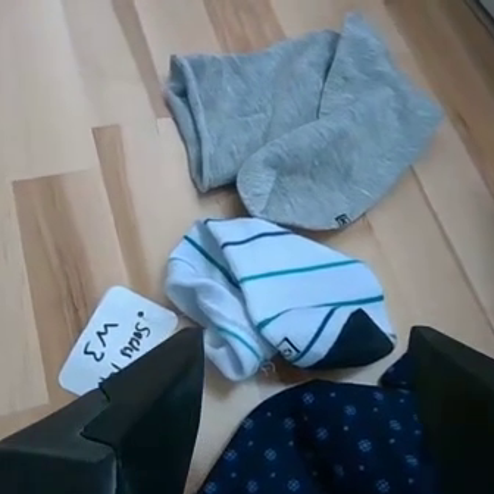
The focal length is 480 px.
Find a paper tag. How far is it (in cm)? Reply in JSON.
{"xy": [119, 341], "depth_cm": 20.9}
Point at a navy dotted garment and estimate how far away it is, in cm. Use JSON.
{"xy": [327, 450], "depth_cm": 18.5}
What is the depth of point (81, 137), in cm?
24.9
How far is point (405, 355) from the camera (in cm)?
23.1
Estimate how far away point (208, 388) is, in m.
0.211
